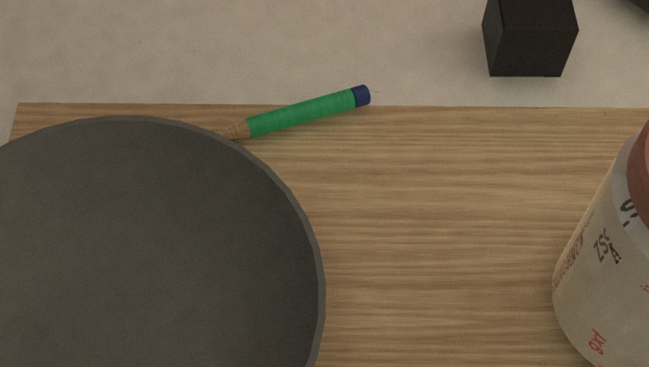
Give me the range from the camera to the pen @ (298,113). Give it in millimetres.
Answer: From the look of it, the pen @ (298,113) is 412 millimetres from the camera.
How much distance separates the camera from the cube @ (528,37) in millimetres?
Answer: Along the camera's viewing axis, the cube @ (528,37) is 414 millimetres out.
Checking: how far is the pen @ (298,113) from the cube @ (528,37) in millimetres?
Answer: The 3D distance between the pen @ (298,113) and the cube @ (528,37) comes to 122 millimetres.
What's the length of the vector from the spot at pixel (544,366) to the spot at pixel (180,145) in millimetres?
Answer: The actual distance between the spot at pixel (544,366) and the spot at pixel (180,145) is close to 188 millimetres.
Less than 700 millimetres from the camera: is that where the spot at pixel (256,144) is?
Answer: yes
